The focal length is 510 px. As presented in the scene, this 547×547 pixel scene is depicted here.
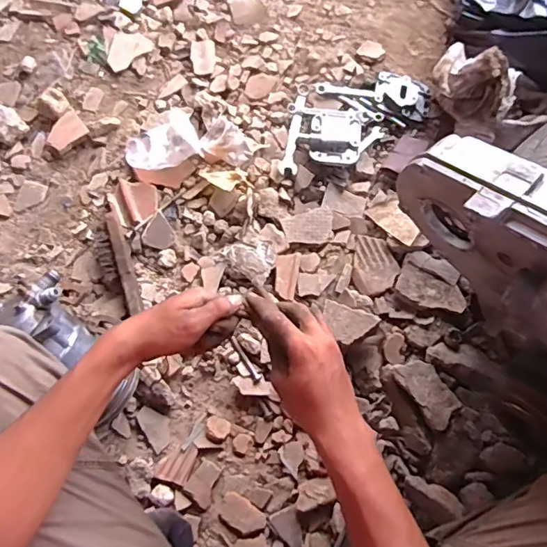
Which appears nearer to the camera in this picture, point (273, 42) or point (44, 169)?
point (44, 169)

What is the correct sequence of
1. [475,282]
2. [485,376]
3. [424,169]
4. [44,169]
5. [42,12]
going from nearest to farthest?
[424,169] → [475,282] → [485,376] → [44,169] → [42,12]

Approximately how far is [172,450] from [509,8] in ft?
3.05

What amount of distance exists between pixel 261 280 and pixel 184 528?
0.39 meters

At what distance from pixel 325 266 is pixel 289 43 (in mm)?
479

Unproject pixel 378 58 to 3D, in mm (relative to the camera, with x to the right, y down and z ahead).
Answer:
(207, -421, 992)

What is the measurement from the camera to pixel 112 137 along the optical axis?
921 mm

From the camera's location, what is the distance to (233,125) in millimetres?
928

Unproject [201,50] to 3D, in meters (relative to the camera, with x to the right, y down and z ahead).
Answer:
(-0.143, -0.441, 1.001)

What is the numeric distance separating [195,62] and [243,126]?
172mm

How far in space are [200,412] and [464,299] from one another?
1.531 feet

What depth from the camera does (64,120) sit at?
3.026 ft

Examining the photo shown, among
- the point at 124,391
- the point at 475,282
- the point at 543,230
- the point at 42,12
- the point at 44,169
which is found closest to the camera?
the point at 543,230

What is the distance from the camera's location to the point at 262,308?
50.0cm

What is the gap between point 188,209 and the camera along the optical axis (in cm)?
89.7

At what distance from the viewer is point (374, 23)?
1027mm

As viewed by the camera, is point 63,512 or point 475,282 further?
point 475,282

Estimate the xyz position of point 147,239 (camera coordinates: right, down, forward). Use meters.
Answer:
(-0.216, -0.058, 0.870)

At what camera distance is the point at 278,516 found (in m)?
0.76

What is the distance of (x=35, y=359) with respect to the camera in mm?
536

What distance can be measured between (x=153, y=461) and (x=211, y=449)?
0.289ft

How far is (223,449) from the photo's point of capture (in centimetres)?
78.5

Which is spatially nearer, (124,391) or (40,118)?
(124,391)
